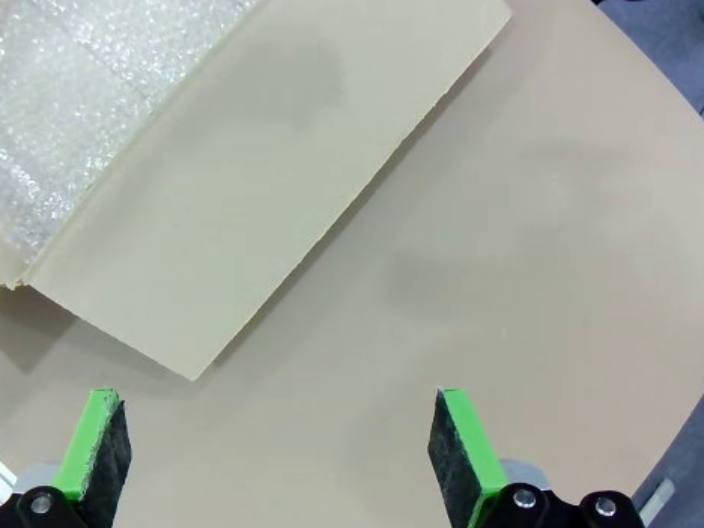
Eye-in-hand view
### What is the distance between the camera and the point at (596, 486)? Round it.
Depth: 39 cm.

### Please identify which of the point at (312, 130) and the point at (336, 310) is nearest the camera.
That's the point at (312, 130).

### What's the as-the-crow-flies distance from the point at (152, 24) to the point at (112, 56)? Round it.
Best guess: 4 cm.

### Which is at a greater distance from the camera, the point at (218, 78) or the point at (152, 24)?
Looks like the point at (152, 24).

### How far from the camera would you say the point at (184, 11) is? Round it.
About 35 cm from the camera.

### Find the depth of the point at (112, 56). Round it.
34 cm.

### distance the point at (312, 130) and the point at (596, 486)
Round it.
36 cm or so.

